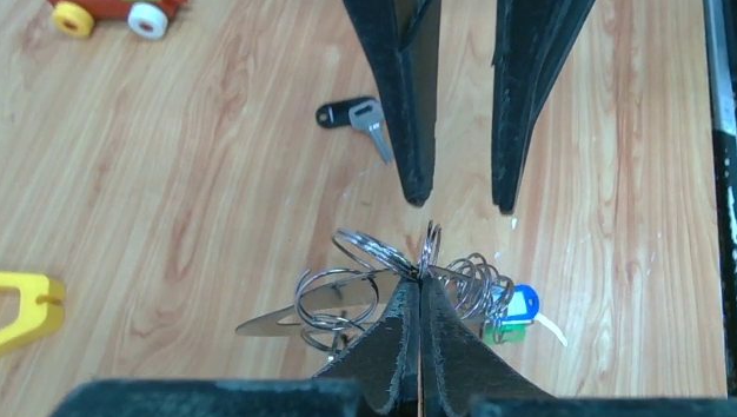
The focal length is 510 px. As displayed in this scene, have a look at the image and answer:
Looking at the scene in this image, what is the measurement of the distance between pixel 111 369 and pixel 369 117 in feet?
0.79

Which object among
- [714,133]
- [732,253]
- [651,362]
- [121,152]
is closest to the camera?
[651,362]

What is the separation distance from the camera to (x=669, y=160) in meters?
0.34

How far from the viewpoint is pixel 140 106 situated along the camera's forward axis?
0.42 metres

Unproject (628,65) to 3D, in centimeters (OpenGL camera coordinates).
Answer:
(20.3, 11.2, -38.2)

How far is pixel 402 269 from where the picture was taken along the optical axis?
132 mm

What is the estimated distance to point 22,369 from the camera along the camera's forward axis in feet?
1.14

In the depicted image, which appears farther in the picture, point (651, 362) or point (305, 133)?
point (305, 133)

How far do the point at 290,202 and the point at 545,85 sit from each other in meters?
0.26

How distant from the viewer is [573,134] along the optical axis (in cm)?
36.3

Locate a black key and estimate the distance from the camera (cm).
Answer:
(357,118), 38.5 cm

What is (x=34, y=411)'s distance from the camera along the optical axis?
334 mm

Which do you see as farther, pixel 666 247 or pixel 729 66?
pixel 729 66

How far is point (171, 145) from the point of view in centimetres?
40.4

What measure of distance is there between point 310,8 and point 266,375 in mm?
299

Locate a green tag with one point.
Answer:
[508, 332]

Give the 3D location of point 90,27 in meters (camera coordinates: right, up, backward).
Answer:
(-0.228, 0.149, -0.452)

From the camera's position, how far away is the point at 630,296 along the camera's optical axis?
0.31 meters

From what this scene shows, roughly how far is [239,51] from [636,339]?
36.9 cm
